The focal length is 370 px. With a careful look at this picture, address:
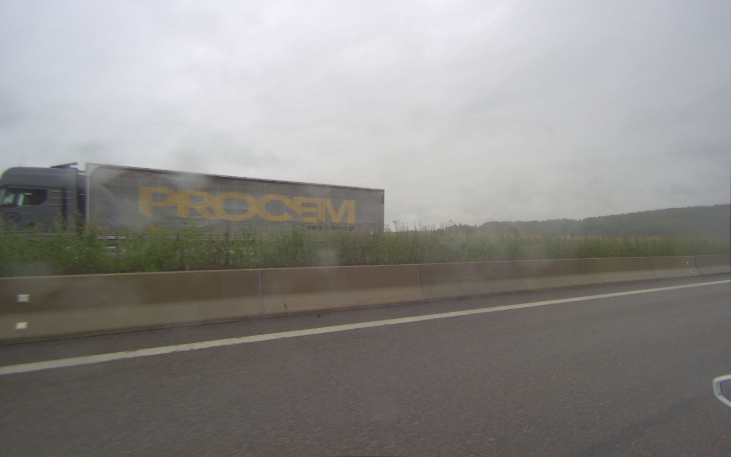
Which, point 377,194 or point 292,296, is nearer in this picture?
point 292,296

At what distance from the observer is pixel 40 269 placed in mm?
5917

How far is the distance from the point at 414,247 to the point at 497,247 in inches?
98.6

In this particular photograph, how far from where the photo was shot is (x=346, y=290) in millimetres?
7401

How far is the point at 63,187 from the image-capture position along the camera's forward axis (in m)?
14.2

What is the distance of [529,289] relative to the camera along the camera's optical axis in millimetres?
10018

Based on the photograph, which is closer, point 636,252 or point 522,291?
point 522,291

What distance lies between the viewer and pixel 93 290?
5398 mm

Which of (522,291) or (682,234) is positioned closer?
(522,291)

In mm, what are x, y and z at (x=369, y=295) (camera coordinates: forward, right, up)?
(7624, 33, -1254)

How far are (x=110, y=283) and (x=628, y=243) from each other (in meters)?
16.2

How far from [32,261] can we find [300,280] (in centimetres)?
410

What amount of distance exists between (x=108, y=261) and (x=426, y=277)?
6.12 meters

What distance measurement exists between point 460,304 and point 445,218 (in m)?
2.60

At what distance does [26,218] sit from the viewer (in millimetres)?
5864

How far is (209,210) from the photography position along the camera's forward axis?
1668 cm

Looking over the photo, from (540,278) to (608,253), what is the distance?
466 centimetres

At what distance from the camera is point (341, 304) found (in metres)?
7.25

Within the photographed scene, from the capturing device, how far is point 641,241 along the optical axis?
1571 cm

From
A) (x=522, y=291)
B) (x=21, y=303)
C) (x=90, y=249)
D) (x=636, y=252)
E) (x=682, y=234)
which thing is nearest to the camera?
(x=21, y=303)

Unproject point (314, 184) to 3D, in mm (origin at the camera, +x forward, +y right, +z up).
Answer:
(19164, -2770, 2287)

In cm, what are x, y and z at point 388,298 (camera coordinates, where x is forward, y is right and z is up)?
(780, 41, -133)

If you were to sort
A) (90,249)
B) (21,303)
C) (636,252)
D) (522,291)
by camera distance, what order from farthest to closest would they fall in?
(636,252), (522,291), (90,249), (21,303)
